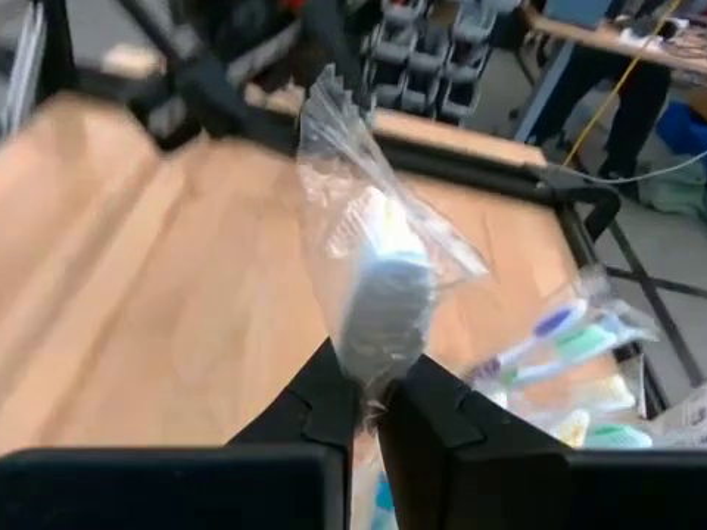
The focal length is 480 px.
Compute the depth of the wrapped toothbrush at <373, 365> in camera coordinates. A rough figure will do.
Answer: 82 mm.
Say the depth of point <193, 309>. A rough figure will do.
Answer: 423 mm.
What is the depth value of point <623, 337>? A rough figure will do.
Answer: 261 mm.
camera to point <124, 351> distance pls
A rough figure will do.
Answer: 376 mm.
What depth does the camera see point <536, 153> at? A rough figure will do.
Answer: 819 mm.
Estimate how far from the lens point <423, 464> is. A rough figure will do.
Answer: 69 mm.
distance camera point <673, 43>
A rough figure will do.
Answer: 2072 mm.
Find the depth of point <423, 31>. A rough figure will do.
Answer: 2092 mm.
